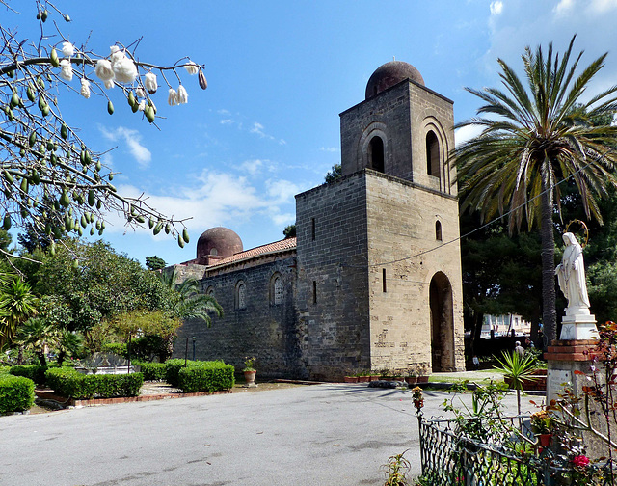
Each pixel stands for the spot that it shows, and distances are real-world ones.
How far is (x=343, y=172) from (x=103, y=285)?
12.2m

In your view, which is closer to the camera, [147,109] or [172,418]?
[147,109]

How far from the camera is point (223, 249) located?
36281mm

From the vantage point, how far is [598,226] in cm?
2623

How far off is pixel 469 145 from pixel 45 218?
14.3 meters

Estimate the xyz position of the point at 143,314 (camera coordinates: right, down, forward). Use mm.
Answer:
(-6864, 2982, 21000)

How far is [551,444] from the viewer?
5.26 meters

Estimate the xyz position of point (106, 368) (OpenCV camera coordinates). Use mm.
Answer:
(-7792, 4854, 19516)

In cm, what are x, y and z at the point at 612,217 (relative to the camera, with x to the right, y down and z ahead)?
(1510, -127, 2511)

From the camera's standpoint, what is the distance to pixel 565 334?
676 centimetres

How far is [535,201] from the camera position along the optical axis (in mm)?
16328

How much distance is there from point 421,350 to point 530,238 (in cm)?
982

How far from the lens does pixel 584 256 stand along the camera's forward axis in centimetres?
2478

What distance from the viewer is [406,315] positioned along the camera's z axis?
1977 centimetres

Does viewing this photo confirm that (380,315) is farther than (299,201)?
No

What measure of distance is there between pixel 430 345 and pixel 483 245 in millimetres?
8674

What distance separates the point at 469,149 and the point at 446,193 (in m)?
6.50

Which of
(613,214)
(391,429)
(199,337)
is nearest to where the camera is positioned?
(391,429)

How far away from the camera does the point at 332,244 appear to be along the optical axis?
2042 cm

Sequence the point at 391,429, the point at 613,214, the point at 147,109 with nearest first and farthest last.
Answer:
the point at 147,109, the point at 391,429, the point at 613,214

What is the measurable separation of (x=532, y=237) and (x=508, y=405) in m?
16.5

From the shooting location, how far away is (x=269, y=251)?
86.2 feet

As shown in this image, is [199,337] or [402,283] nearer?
[402,283]
